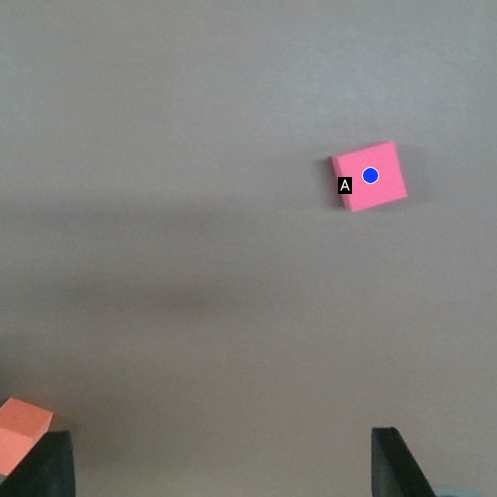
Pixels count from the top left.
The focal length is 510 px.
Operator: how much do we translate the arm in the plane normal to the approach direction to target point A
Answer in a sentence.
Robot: To point right at point A, I need to shift 13.2 cm right and 9.6 cm up.
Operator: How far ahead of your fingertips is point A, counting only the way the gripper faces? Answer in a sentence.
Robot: The forward distance from the fingertips along the gripper's axis to point A is 37.9 cm.
